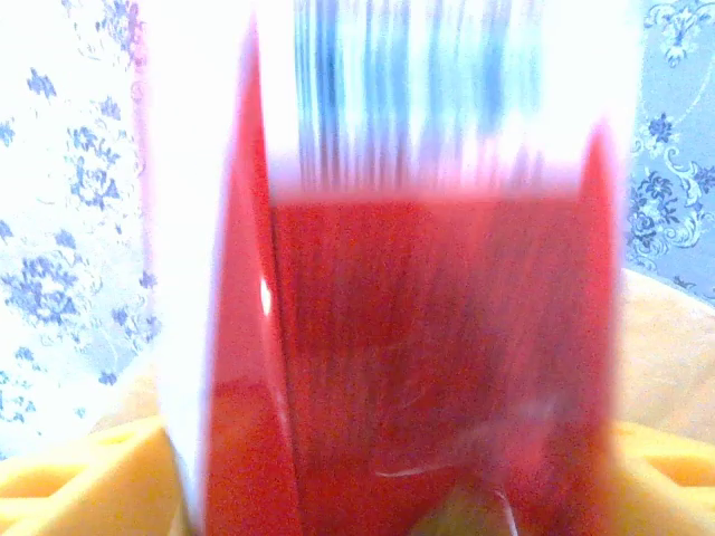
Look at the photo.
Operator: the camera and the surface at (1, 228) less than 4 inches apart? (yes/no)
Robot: No
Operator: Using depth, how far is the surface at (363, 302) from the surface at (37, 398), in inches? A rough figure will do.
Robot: 13 inches
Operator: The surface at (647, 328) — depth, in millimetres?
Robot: 185 millimetres
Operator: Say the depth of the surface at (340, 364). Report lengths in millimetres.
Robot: 80 millimetres
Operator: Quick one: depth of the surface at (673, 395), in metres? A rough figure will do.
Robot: 0.18 metres
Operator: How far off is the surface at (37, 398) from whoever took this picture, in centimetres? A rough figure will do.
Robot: 30 centimetres
